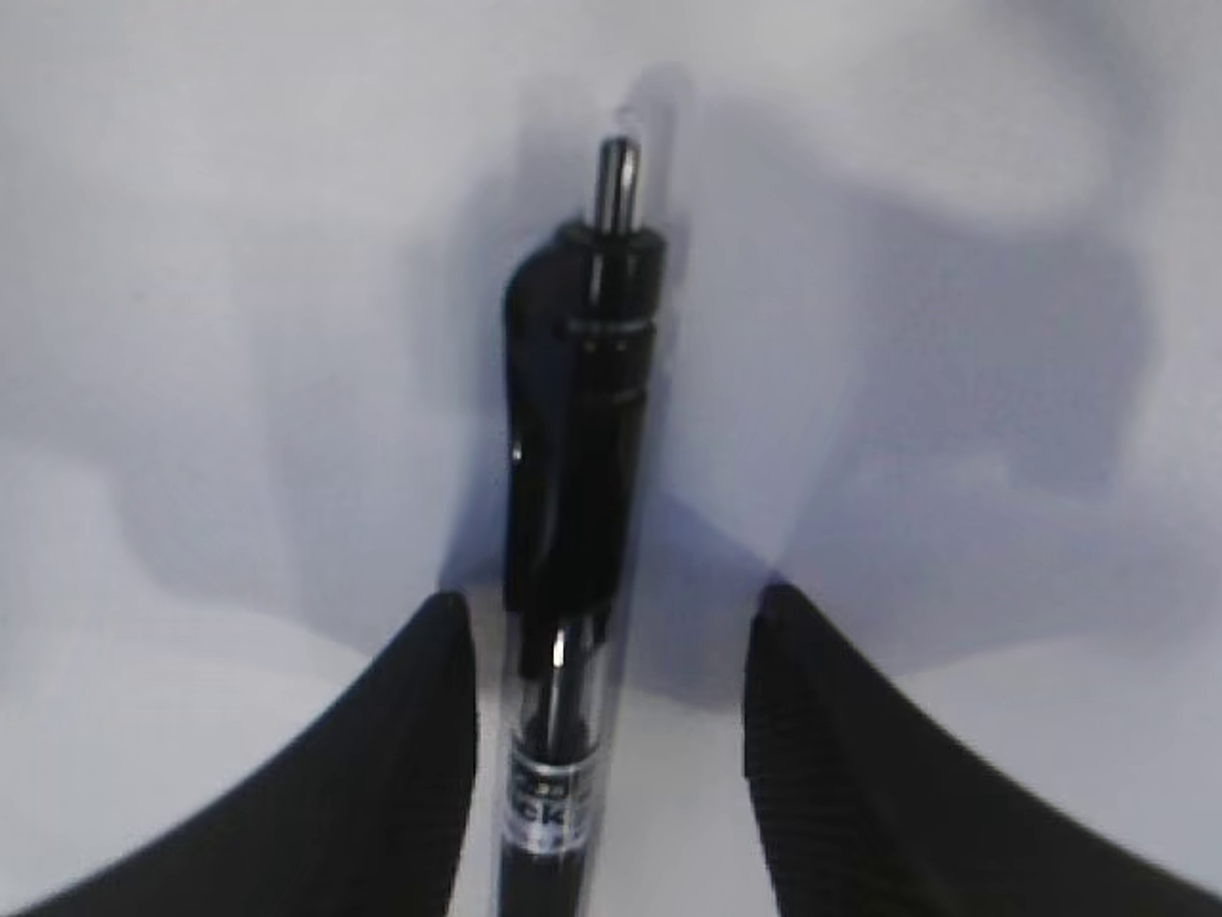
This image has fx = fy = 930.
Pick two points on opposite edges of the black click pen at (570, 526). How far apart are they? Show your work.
Actual size ≈ 1.3 cm
Endpoints: (507, 519), (627, 534)
Size in the image = √((627 - 507)² + (534 - 519)²) = 121 px
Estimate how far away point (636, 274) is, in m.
0.092
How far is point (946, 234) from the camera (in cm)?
9.4
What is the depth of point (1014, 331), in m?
0.098
